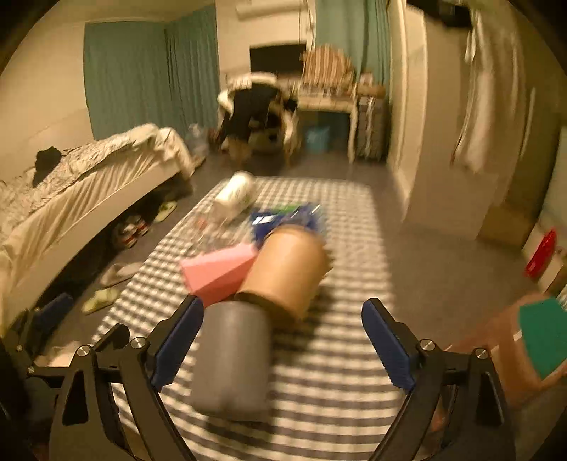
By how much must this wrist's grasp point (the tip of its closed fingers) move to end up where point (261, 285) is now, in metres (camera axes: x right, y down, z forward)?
(-0.022, 0.008, 0.073)

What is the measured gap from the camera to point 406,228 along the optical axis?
1.227 meters

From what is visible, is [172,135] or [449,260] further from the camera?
[172,135]

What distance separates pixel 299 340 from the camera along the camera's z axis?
22.5 cm

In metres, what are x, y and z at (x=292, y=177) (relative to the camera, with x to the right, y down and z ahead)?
(0.075, -0.540, 1.897)

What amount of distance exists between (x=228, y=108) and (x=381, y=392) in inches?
75.03

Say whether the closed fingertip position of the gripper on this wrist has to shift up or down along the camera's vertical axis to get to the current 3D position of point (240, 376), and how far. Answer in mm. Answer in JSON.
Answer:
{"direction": "down", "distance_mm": 70}

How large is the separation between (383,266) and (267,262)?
18.6cm

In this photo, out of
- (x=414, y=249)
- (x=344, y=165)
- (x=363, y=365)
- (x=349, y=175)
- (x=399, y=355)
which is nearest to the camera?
(x=399, y=355)

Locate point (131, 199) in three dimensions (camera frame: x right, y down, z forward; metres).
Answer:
(-0.969, -0.247, 1.135)

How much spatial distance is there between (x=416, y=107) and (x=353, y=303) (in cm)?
152.8

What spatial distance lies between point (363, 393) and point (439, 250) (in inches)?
47.86

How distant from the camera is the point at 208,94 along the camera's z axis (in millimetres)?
2653

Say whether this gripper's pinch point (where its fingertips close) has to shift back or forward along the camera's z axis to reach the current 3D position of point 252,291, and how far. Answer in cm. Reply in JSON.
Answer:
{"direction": "forward", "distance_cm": 7.1}

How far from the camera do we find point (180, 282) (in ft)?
0.977

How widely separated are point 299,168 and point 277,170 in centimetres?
22.3

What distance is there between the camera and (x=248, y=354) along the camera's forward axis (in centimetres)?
16.0

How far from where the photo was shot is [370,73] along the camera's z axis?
6.002ft

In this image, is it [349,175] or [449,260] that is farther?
[349,175]

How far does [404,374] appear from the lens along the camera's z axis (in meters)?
0.061

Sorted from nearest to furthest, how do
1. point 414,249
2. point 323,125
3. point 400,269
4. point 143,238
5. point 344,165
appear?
point 400,269
point 414,249
point 143,238
point 344,165
point 323,125

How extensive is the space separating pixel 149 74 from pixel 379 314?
380.3cm

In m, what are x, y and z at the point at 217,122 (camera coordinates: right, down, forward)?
(-1.012, -1.766, 2.901)

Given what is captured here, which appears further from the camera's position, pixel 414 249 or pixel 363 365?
pixel 414 249

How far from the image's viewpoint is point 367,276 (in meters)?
0.290

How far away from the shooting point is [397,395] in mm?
158

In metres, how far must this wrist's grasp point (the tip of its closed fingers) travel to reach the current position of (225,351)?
0.077
